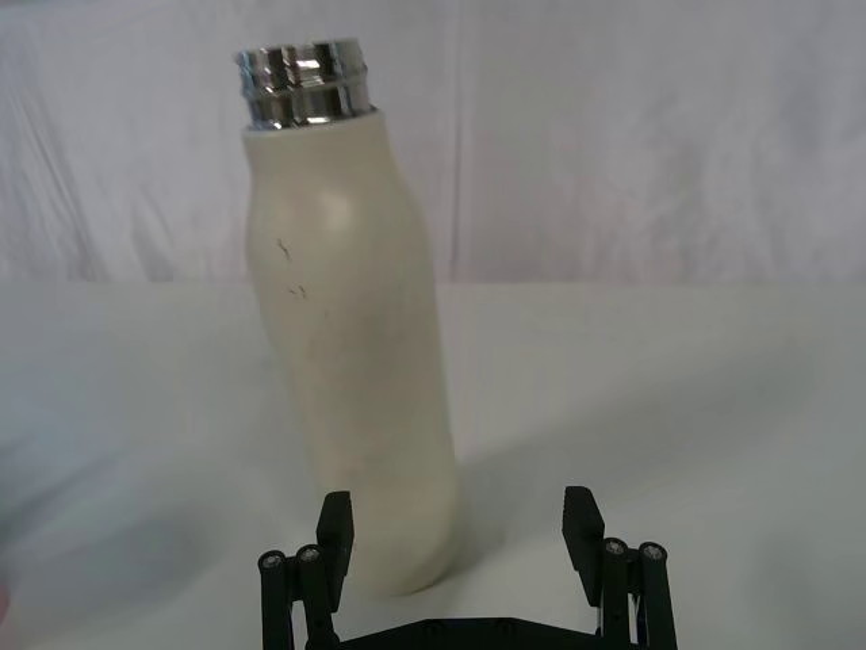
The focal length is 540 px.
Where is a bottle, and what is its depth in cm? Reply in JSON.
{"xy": [338, 253], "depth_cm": 16.6}
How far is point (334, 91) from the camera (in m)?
0.16
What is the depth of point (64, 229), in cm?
72.0
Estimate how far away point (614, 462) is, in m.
0.30
